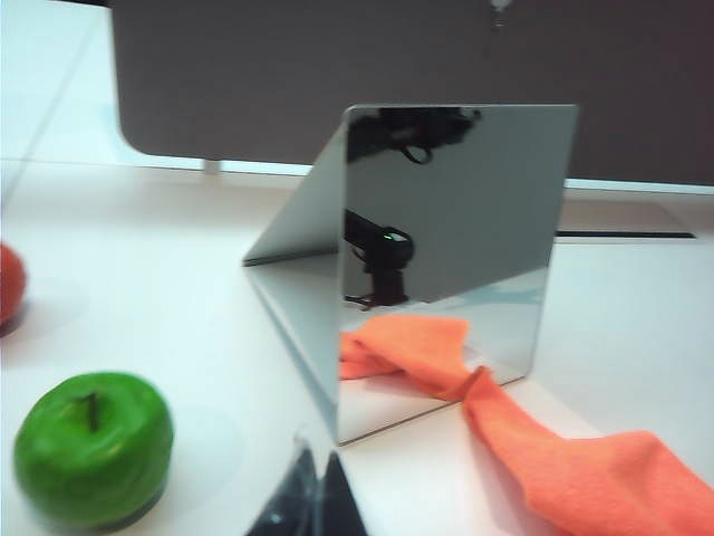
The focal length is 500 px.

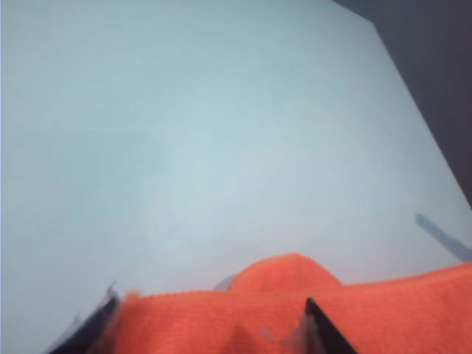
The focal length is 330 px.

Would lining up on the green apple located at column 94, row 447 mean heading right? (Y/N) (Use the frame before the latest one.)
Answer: N
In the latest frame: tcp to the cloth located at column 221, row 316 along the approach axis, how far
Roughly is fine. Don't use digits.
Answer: Three centimetres
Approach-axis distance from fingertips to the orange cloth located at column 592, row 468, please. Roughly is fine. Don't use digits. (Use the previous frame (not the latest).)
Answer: Sixteen centimetres
